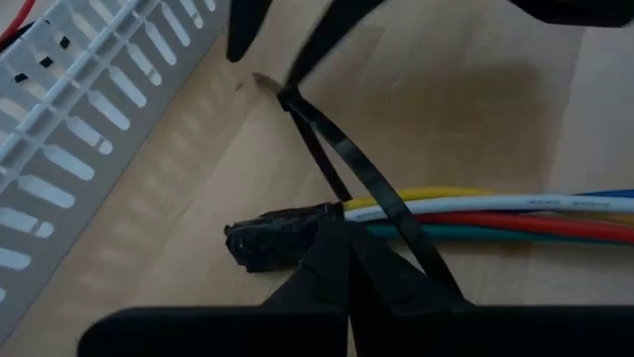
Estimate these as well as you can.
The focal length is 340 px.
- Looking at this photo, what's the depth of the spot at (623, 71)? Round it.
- The z-distance from the camera to the spot at (623, 71) is 5 inches.
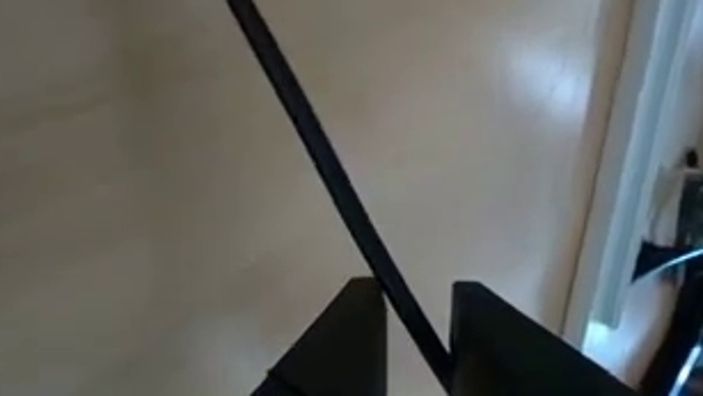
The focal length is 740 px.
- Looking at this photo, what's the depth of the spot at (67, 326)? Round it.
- The z-distance from the camera to the spot at (67, 326) is 5 inches.
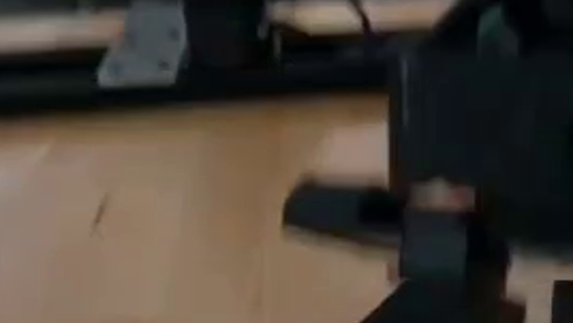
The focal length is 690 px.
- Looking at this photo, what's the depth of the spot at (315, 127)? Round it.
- The z-distance from the camera to the spot at (315, 127) is 17 inches.
